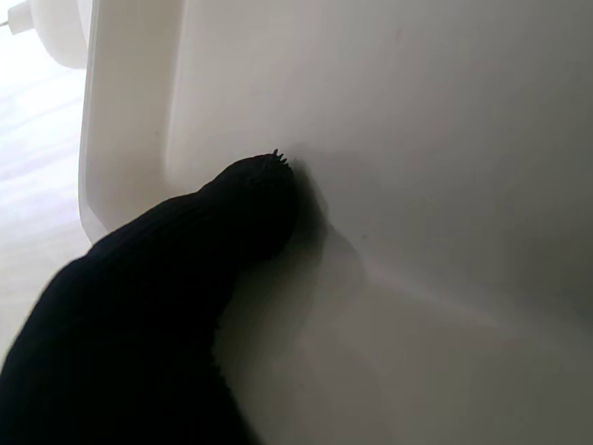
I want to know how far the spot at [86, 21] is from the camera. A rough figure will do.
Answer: 349 millimetres from the camera.
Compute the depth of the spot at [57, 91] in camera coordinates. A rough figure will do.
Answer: Depth: 356 millimetres.
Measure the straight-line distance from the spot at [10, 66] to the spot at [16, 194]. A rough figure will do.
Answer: ~133 millimetres
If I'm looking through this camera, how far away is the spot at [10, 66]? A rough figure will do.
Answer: It's 365 millimetres away.
